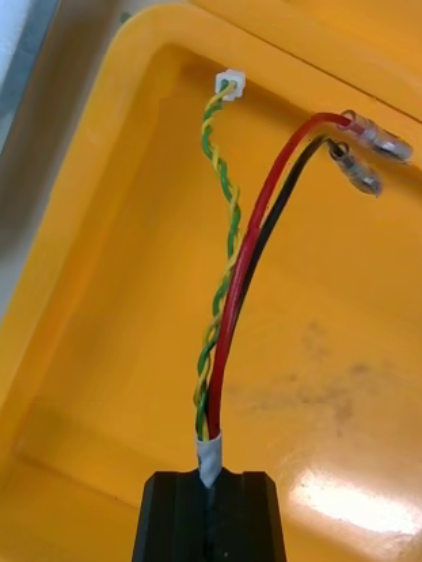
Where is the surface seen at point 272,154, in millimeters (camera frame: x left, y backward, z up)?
(-31, -268, 65)

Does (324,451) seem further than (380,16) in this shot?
Yes

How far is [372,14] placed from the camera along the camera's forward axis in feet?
0.783

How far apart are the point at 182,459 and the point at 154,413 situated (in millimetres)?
36

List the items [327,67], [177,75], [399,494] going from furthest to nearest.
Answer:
[399,494] → [177,75] → [327,67]

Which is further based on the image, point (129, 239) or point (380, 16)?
point (129, 239)

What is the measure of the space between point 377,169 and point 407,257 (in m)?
0.051

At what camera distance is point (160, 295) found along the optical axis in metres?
0.301

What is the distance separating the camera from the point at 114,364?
0.320m

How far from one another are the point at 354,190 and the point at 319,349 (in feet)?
0.302

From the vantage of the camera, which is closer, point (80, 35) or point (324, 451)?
point (80, 35)

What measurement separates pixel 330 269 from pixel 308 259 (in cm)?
1.3

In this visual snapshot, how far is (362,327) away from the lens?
0.299 meters

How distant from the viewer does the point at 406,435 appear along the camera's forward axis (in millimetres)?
322

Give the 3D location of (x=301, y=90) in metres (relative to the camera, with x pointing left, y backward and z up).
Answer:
(-0.034, -0.195, 0.072)

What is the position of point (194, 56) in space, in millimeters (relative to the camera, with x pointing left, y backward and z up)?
(6, -200, 87)

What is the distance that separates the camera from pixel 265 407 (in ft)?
1.059

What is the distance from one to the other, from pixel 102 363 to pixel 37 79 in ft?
0.533

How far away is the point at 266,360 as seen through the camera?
311 mm

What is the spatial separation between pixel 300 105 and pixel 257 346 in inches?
5.96

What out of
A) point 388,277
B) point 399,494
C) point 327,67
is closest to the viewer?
point 327,67

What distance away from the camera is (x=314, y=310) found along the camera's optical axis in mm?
297

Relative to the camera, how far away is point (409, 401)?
0.314 meters
